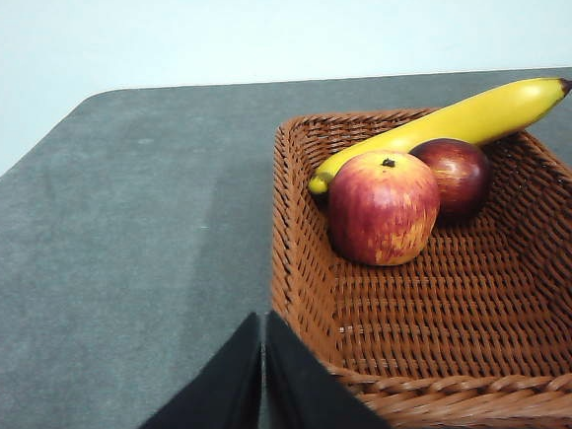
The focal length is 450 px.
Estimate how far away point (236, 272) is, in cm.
32.1
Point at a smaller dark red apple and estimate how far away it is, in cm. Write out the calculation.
Pixel: (459, 163)
Endpoints: (441, 138), (474, 213)
Span in pixels = √((474 − 441)² + (213 − 138)²) = 82 px
Actual span ≈ 5.8 cm
Depth = focal length × actual span / span in pixels = 450 × 5.8 / 82 = 31.8 cm
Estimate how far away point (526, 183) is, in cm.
32.2
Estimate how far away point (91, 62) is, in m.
0.687
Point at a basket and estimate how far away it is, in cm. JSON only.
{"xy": [450, 337], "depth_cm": 25.2}
